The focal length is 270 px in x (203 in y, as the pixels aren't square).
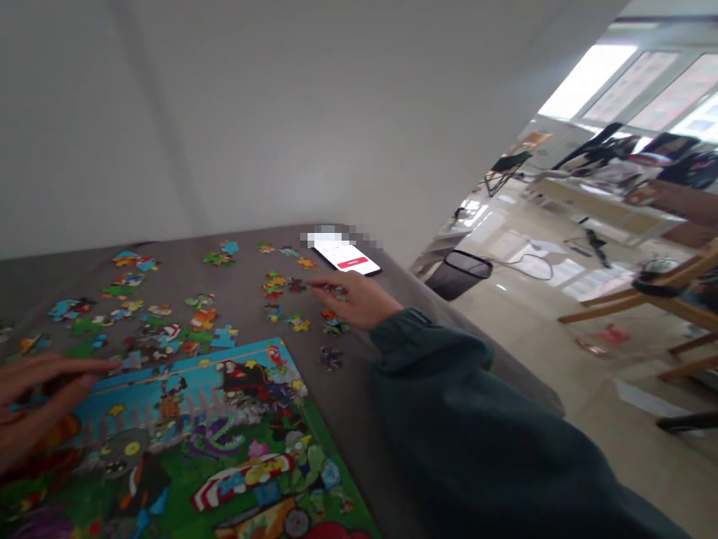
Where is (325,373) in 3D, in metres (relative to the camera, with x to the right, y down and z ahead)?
(-0.040, 0.156, 0.311)

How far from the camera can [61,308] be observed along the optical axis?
0.251 metres

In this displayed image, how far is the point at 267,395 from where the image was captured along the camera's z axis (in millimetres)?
266

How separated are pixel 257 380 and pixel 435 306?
0.309 m

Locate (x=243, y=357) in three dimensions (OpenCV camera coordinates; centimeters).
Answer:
(-13.0, 13.2, 29.0)

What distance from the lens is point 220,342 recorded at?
29.4cm

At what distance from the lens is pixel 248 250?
1.423 ft

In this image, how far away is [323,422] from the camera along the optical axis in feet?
0.872

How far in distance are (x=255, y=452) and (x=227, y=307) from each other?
19.7 centimetres

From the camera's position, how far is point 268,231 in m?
0.509

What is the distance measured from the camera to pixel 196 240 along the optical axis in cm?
41.3

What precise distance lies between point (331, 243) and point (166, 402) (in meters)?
0.383

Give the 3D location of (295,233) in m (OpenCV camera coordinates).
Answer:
(-0.127, -0.095, 0.525)

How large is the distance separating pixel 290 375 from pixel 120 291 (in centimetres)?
25.4

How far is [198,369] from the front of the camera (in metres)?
0.262

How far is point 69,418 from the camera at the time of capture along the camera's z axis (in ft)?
0.632

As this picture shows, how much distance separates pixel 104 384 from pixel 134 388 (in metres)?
0.028

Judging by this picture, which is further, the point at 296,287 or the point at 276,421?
the point at 296,287

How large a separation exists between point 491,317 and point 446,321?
1605mm
